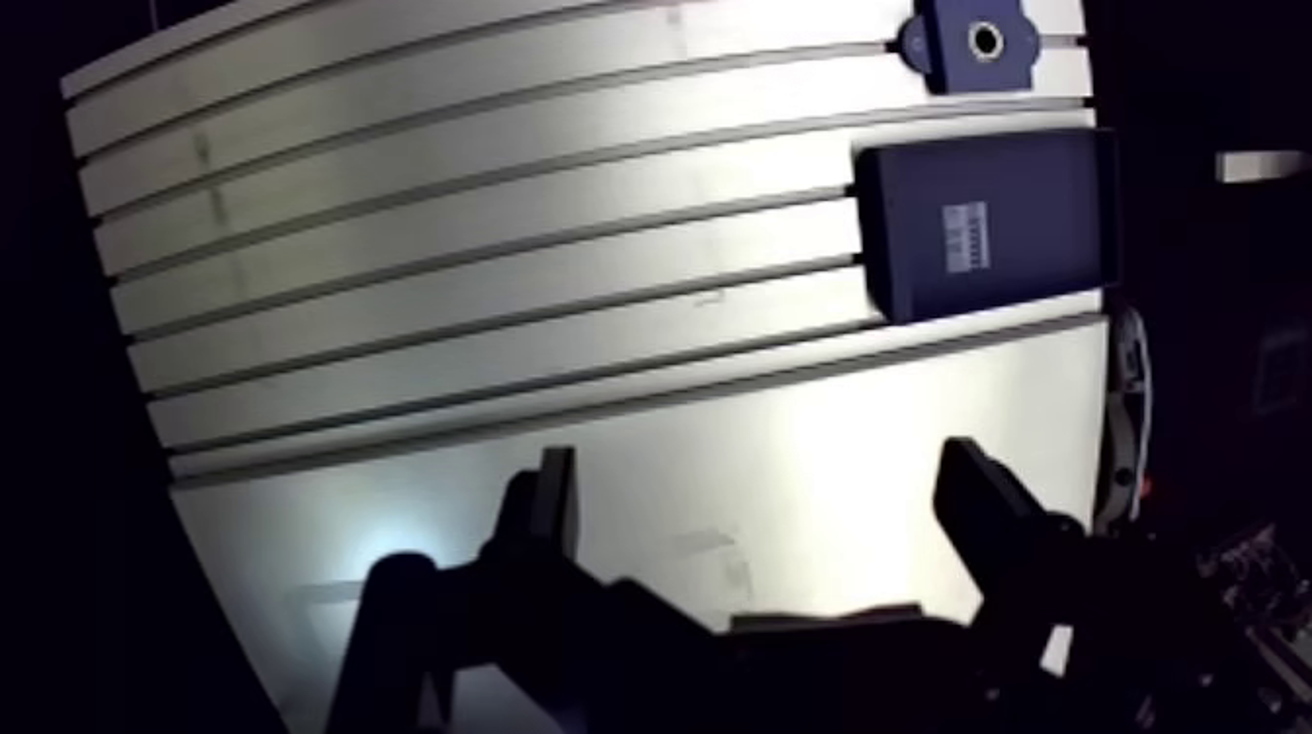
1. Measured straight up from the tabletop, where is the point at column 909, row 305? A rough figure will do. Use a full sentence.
The point at column 909, row 305 is 25 millimetres above the tabletop.
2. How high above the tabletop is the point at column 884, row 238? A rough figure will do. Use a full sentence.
The point at column 884, row 238 is 23 millimetres above the tabletop.
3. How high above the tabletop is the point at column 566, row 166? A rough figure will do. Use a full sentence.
The point at column 566, row 166 is 0 millimetres above the tabletop.
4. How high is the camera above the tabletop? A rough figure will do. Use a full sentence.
The lens's height over the tabletop is 507 millimetres.
